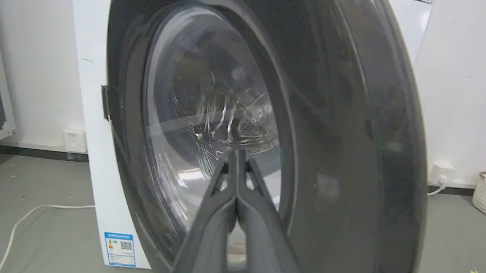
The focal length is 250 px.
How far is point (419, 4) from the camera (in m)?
0.397
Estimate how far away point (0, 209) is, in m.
0.819
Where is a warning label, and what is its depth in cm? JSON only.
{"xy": [118, 241], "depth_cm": 60.3}
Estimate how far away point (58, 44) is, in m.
0.951
